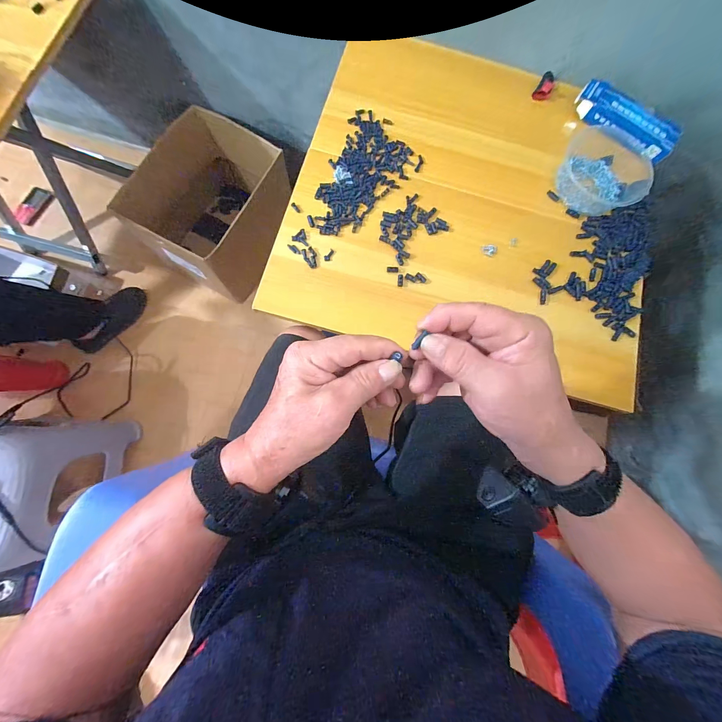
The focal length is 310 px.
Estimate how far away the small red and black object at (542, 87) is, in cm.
54.5
